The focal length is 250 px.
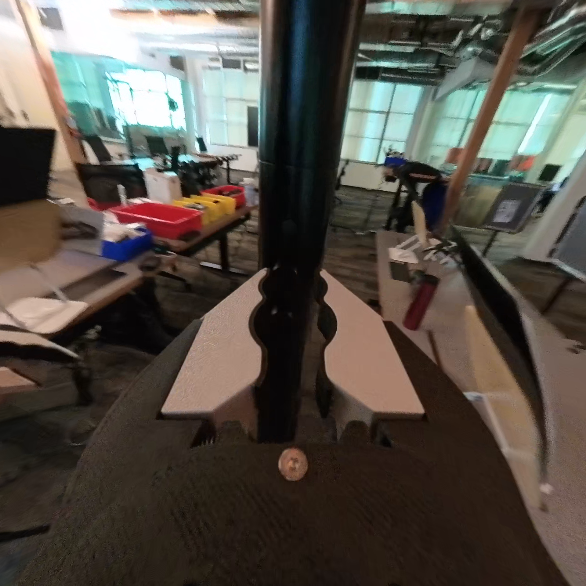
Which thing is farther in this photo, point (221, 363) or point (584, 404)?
point (584, 404)

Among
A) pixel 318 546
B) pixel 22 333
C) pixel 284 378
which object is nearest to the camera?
pixel 318 546

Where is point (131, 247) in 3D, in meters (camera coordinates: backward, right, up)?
(-1.196, -0.786, 0.223)

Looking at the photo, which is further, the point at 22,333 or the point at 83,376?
the point at 83,376

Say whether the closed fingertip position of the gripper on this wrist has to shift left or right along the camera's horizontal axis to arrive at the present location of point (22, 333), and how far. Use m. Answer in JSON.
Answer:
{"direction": "left", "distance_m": 0.277}

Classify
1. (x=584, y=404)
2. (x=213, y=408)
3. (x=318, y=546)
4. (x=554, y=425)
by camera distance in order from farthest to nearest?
(x=584, y=404) → (x=554, y=425) → (x=213, y=408) → (x=318, y=546)

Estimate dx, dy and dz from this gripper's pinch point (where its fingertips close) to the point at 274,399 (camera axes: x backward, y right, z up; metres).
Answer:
(-0.089, -0.018, -0.119)

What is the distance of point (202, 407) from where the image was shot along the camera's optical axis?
64 millimetres

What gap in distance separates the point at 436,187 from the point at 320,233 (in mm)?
3693

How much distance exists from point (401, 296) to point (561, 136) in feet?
16.52

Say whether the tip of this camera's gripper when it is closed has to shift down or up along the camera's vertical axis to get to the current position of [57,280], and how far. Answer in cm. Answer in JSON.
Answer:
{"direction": "up", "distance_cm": 3.7}

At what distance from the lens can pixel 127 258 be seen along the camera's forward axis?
3.936 ft

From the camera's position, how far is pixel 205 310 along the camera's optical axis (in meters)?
2.11

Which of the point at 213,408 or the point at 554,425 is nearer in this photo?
the point at 213,408

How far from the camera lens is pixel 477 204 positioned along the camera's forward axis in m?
5.00

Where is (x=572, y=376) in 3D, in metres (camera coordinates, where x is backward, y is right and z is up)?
(-0.826, 0.939, -0.282)

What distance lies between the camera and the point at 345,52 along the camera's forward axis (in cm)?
11.5

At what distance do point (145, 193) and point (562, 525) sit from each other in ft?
9.52

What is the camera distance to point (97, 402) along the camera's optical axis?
1350 mm

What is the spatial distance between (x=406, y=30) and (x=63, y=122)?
6682mm

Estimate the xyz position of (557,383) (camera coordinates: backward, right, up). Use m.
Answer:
(-0.797, 0.859, -0.294)

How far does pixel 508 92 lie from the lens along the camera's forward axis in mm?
4279

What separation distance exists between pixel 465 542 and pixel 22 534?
130.9cm

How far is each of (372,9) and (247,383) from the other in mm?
4382

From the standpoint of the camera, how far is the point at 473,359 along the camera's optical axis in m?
0.65

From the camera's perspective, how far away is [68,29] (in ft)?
14.96

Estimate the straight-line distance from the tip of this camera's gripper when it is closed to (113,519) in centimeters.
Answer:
12.6
